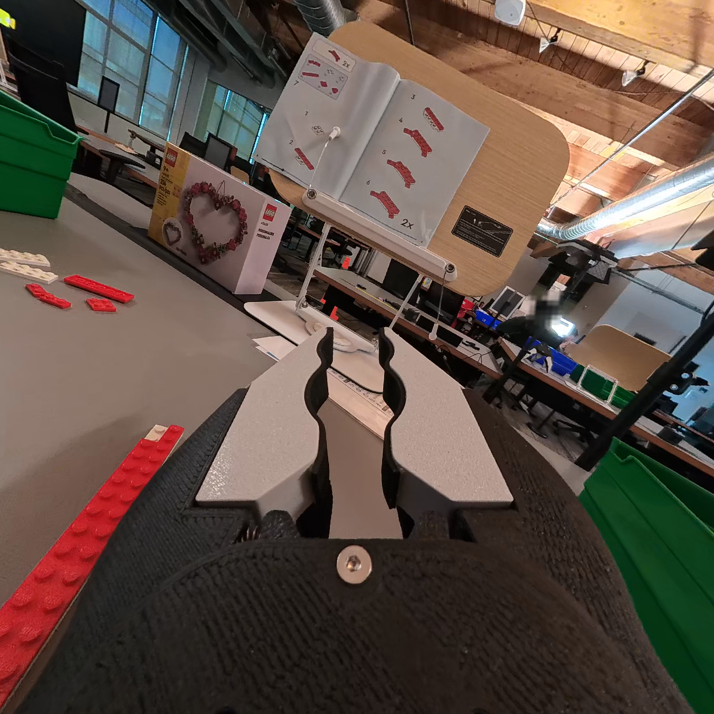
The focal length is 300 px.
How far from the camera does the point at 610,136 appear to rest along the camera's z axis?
3331 millimetres

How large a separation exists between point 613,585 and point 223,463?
0.080 meters

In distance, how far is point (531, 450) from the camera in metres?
0.075

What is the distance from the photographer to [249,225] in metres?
0.401

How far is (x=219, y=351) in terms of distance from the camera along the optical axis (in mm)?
286

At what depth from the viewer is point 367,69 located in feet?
1.203

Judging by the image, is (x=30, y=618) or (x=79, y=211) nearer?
(x=30, y=618)

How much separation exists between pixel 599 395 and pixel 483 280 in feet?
5.708

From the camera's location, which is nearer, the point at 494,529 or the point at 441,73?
the point at 494,529

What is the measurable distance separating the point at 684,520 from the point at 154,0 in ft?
27.310

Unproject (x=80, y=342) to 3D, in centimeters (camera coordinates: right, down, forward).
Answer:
(-19.7, -1.0, 21.3)

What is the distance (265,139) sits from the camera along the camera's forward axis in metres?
0.375

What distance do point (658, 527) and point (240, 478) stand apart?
0.268 metres

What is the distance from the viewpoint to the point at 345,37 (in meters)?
0.370

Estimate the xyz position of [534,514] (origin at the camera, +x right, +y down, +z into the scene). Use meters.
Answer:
(0.036, 0.032, 0.061)

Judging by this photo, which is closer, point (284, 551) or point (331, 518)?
point (284, 551)

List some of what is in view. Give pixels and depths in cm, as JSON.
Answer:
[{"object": "wooden stand", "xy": [513, 164], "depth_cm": 37.4}, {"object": "long red plate", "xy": [77, 541], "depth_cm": 11.5}]

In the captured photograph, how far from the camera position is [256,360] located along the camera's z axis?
301 mm
